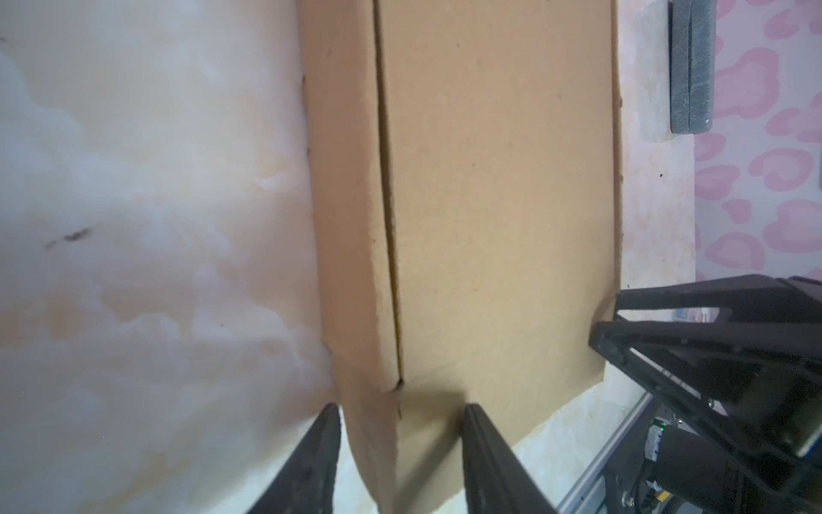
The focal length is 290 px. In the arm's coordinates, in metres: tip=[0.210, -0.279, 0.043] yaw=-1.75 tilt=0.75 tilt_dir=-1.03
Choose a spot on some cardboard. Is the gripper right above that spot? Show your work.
Cardboard: pixel (460, 99)
Where the gripper would land: (397, 423)
Gap right in the image: about 0.014 m
Gap up in the image: about 0.097 m
Image right, in the arm's axes = (cos(yaw), sin(yaw)) = (cos(-1.75), sin(-1.75)) = (-0.178, -0.984)
Image up, in the arm's axes = (-sin(yaw), cos(yaw)) = (0.984, -0.178)
Move = gap right * image right + gap up * image up = 0.014 * (-0.178, -0.984) + 0.097 * (0.984, -0.178) = (0.093, -0.031) m
New position = tip + move = (0.210, -0.279) + (0.093, -0.031) = (0.303, -0.310) m
Distance to move = sqrt(0.093^2 + (-0.031)^2) = 0.098 m
Lined up (within 0.02 m)? 0.098 >= 0.02, so no
